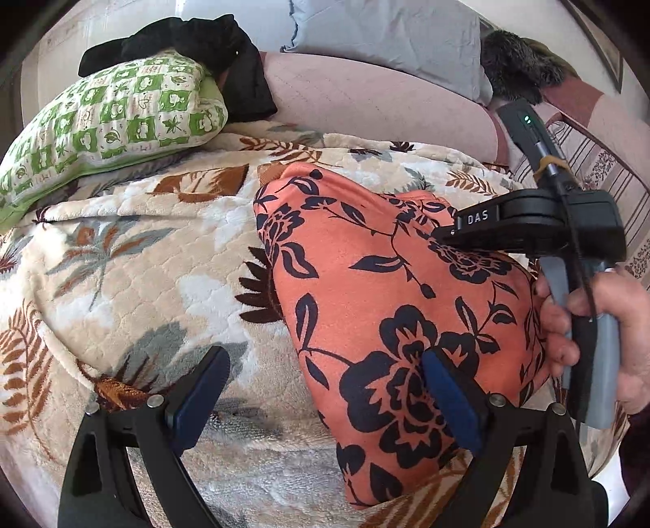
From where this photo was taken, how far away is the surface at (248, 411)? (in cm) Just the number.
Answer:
13.3
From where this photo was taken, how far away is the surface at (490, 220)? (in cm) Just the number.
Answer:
12.5
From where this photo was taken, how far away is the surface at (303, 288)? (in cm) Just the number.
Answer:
13.6
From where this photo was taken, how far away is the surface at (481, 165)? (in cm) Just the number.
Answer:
51.0
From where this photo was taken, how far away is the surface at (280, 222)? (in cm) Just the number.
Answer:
17.7
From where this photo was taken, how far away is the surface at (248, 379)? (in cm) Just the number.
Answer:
14.7
